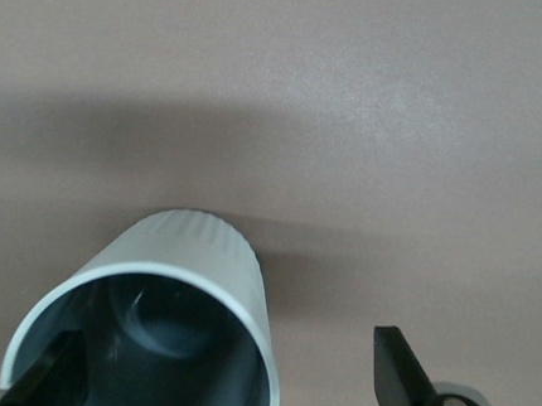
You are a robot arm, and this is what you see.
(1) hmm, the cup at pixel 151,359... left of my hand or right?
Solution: left
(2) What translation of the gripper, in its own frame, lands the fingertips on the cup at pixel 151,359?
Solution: left: 1.5 inches / down: 1.4 inches / forward: 2.0 inches
